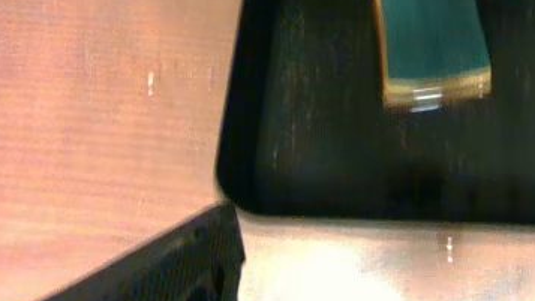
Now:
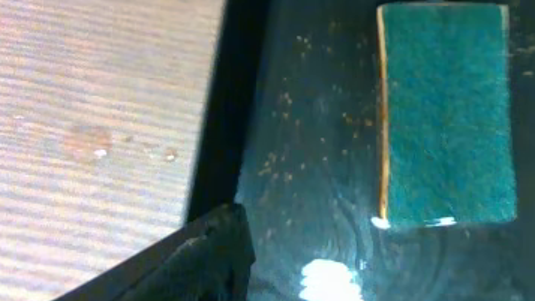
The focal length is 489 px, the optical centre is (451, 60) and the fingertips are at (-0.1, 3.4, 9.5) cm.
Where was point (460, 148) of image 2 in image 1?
[441, 27]
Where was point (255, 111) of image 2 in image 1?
[276, 33]
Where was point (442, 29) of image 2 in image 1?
out of view
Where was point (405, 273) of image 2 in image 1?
[410, 147]
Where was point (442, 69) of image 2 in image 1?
out of view
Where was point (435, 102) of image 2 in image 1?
out of view
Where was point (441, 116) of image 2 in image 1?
[423, 5]
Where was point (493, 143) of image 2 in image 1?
[466, 17]
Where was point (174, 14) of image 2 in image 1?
out of view
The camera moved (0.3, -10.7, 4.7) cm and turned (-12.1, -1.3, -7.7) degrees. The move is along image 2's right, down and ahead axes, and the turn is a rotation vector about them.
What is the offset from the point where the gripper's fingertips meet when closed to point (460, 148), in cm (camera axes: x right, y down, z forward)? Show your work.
In image 1: (441, 27)
Lens distortion: small
Corrected for the turn = (441, 27) rotated by (12.1, 1.3, 7.7) degrees = (464, -80)
Disparity in y = -80 - 148 = -228 px
Pixels from centre = -80 - 60 = -140 px
Depth = (focal length * move down - pixels from centre * move ahead) / disparity = (489 * (-10.7) - (-140) * 4.7) / (-228) = (-5232.3 - (-658)) / (-228) = -4574.3 / (-228) = 20.1 cm
Right of the camera = (x - centre x) * depth / focal length = (460 - 451) * 20.1 / 489 = 0.4 cm
Down from the camera = (y - centre y) * depth / focal length = (148 - 60) * 20.1 / 489 = 3.6 cm
From the fingertips = (right, down, depth) - fingertips = (0.4, 3.6, 20.1) - (-0.1, 3.4, 9.5) = (0.5, 0.2, 10.6) cm
If I closed now, would that point be between the fingertips? no
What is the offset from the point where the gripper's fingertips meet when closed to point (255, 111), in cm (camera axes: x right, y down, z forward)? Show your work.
In image 1: (276, 33)
Lens distortion: small
Corrected for the turn = (276, 33) rotated by (12.1, 1.3, 7.7) degrees = (294, -96)
Disparity in y = -96 - 111 = -207 px
Pixels from centre = -96 - 60 = -156 px
Depth = (focal length * move down - pixels from centre * move ahead) / disparity = (489 * (-10.7) - (-156) * 4.7) / (-207) = (-5232.3 - (-733.2)) / (-207) = -4499.1 / (-207) = 21.7 cm
Right of the camera = (x - centre x) * depth / focal length = (255 - 451) * 21.7 / 489 = -8.7 cm
Down from the camera = (y - centre y) * depth / focal length = (111 - 60) * 21.7 / 489 = 2.3 cm
From the fingertips = (right, down, depth) - fingertips = (-8.7, 2.3, 21.7) - (-0.1, 3.4, 9.5) = (-8.6, -1.1, 12.2) cm
If I closed now, would that point be between the fingertips? no
